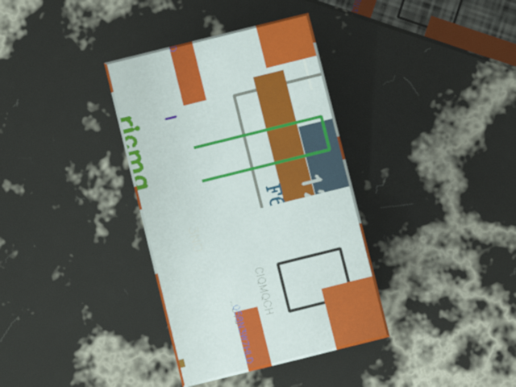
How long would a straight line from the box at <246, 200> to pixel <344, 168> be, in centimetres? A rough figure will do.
3 centimetres

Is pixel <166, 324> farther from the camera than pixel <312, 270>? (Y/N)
Y

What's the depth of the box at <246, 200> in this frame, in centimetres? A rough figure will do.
49 centimetres

